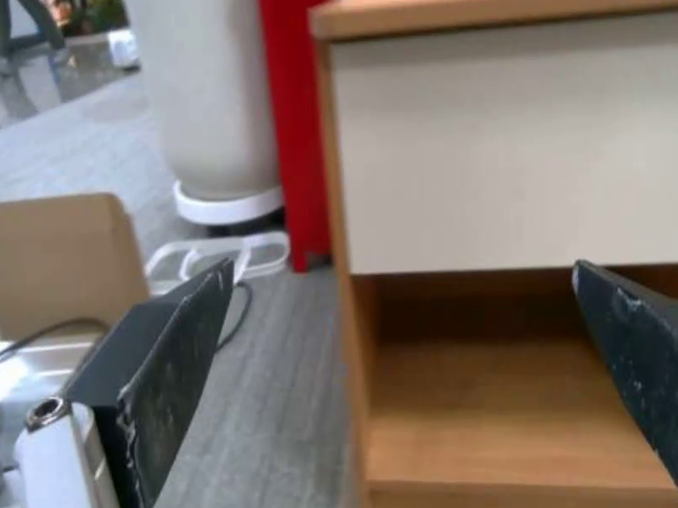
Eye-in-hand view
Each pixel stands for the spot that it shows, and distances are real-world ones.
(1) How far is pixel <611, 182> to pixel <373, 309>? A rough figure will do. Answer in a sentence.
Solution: My estimate is 32 cm.
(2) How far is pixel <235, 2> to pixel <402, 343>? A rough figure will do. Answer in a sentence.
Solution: My estimate is 63 cm.
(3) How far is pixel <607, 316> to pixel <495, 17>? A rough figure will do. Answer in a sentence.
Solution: My estimate is 21 cm.
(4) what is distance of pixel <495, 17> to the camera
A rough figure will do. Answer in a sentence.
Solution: Its depth is about 26 cm.
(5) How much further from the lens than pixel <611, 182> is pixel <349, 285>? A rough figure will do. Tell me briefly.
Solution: Something like 7 cm.
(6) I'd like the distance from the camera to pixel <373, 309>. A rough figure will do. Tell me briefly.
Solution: 56 cm from the camera.
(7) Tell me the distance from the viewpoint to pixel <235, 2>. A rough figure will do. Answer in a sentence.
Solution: Pixel <235, 2> sits about 86 cm away.
